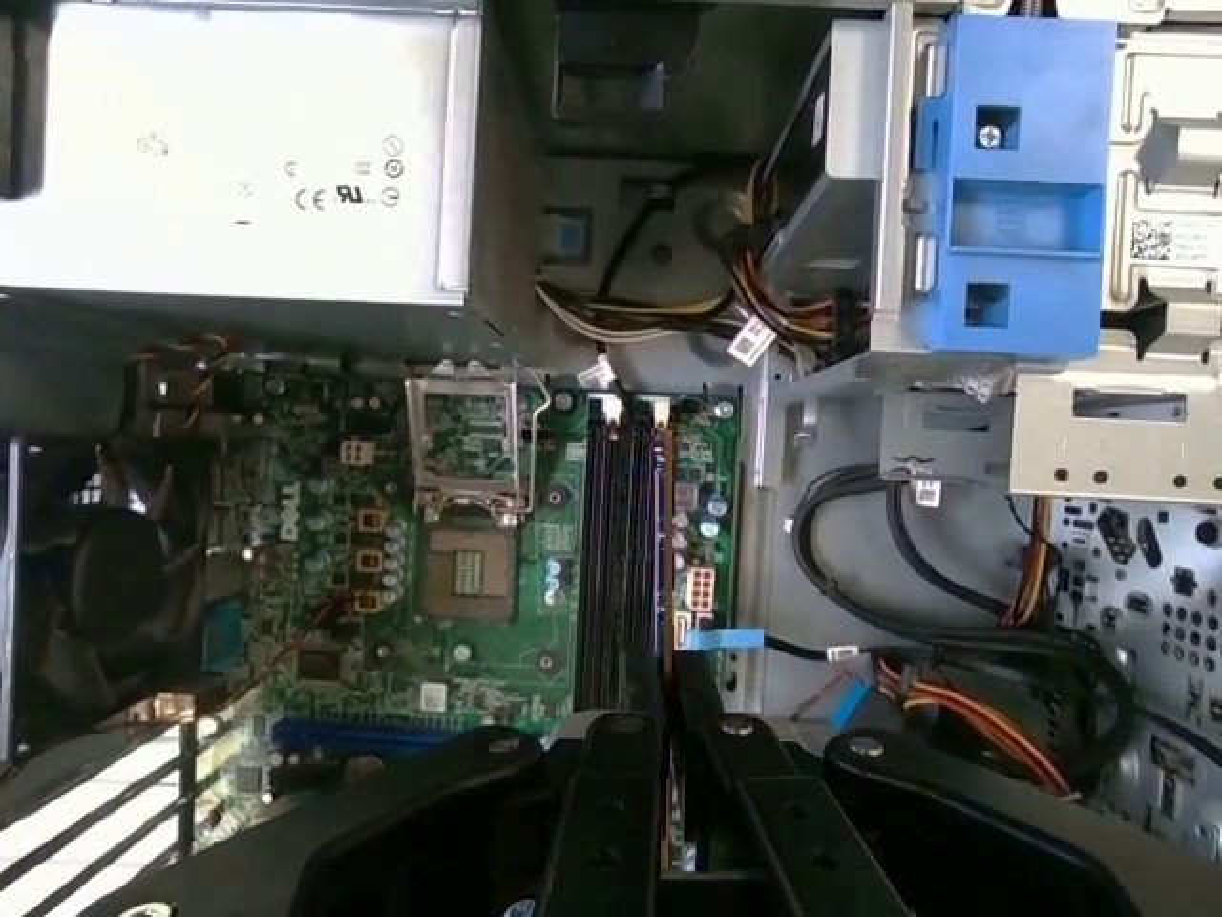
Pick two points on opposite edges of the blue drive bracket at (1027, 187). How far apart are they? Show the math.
Real size ≈ 4.4 cm
Opposite edges: (915, 182), (1104, 192)
Size in the image = sqrt((1104 - 915)^2 + (192 - 182)^2) = 189 px
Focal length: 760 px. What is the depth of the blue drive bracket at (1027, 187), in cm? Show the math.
Depth = focal length * real size / size in the image = 760 * 4.4 / 189 = 17.7 cm
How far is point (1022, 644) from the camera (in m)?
0.313
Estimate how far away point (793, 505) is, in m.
0.351
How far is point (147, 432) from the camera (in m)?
0.282
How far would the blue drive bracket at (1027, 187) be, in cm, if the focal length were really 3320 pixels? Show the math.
Depth = focal length * real size / size in the image = 3320 * 4.4 / 189 = 77.3 cm
